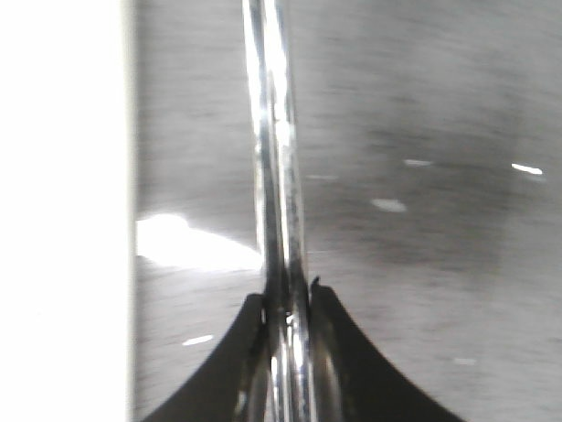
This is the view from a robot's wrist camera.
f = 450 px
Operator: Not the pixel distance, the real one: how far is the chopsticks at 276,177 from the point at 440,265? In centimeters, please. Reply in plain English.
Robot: It's about 12.5 cm.
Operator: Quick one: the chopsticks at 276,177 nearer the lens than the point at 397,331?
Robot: Yes
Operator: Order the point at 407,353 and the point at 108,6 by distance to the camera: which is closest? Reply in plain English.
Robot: The point at 108,6.
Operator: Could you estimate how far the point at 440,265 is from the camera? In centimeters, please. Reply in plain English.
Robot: Roughly 20.0 cm from the viewpoint.
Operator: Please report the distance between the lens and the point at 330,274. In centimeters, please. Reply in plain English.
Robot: Approximately 20.1 cm.
